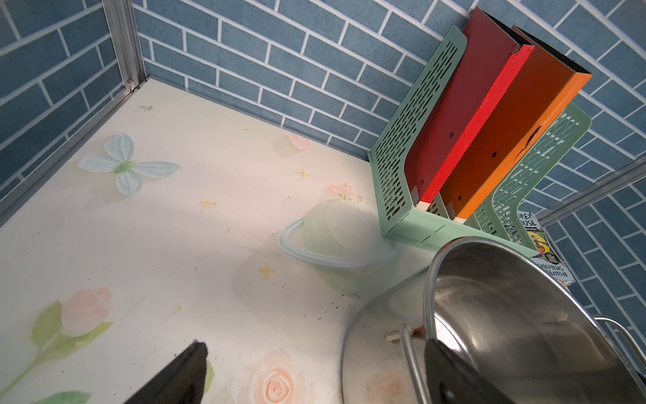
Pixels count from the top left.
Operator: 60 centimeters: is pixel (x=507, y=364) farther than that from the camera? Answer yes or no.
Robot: No
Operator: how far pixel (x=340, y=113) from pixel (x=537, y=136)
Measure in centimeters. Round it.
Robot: The distance is about 35 centimeters.
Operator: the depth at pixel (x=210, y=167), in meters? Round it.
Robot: Maybe 0.39 meters.
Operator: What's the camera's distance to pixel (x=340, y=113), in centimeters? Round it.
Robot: 53 centimeters, roughly.
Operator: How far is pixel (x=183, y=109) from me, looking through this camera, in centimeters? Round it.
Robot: It's roughly 44 centimeters from the lens.
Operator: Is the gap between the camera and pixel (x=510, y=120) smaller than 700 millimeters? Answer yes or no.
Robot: Yes
